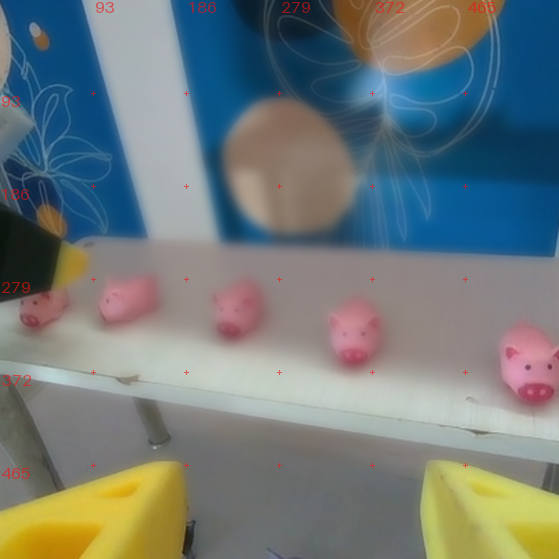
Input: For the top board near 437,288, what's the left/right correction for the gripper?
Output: 10.0 cm right.
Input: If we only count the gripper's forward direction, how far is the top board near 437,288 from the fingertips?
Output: 29.4 cm.
